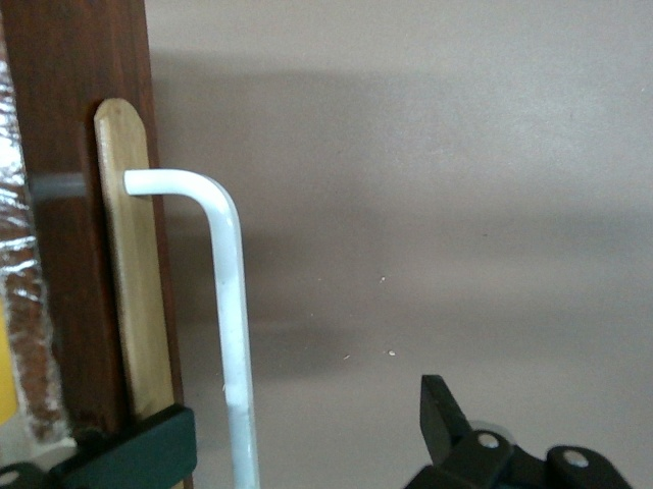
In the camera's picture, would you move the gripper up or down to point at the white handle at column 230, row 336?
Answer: Move the hand up.
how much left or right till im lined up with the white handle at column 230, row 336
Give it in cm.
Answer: 2.2 centimetres to the left.
